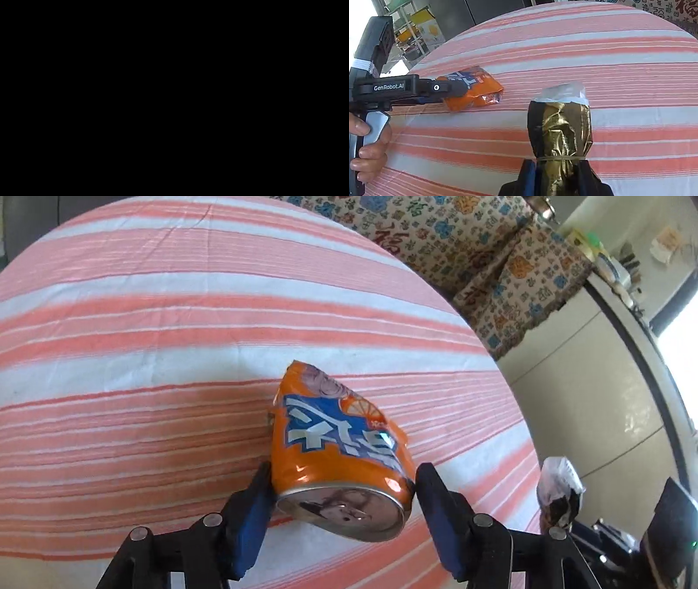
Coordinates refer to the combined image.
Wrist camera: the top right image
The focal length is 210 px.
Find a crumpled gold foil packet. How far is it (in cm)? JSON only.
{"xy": [558, 126], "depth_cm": 11.0}
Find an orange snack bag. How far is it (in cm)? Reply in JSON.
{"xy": [476, 92], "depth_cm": 19.8}
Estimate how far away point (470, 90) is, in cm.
19.5
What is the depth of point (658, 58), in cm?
25.1
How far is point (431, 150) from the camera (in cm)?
22.5
